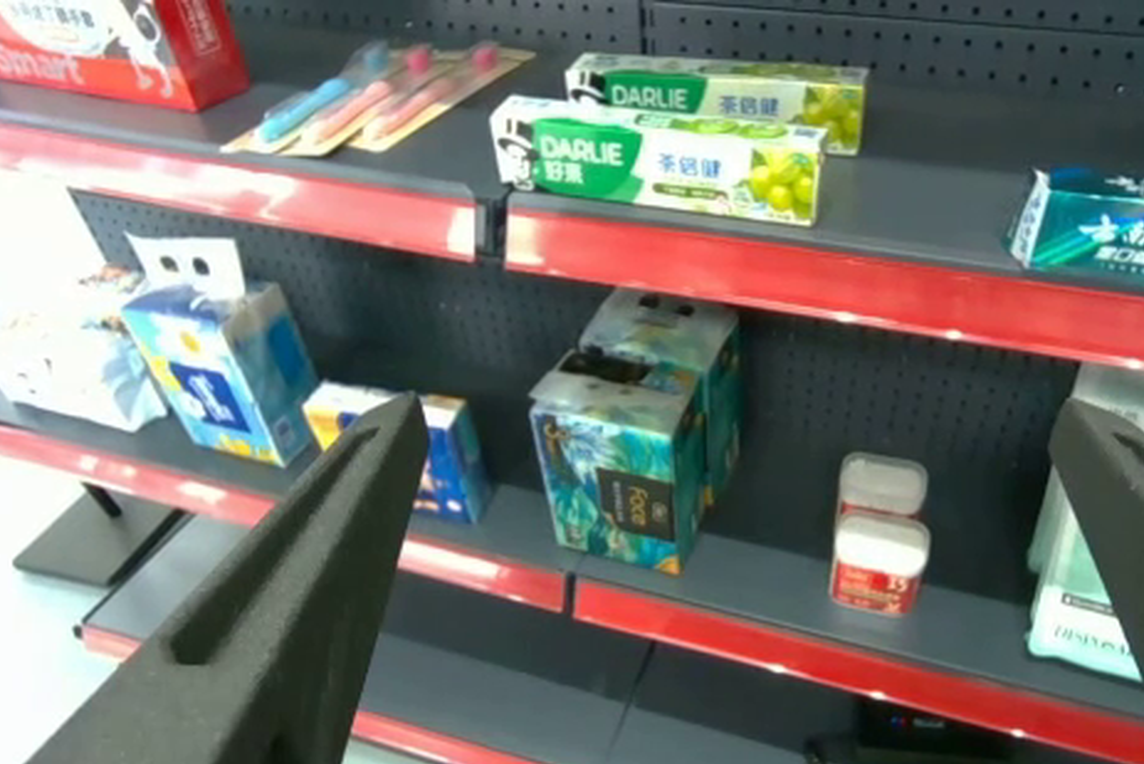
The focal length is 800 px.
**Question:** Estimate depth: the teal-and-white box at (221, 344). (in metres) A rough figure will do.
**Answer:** roughly 0.77 m

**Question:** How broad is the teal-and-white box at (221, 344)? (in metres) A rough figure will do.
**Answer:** roughly 0.15 m

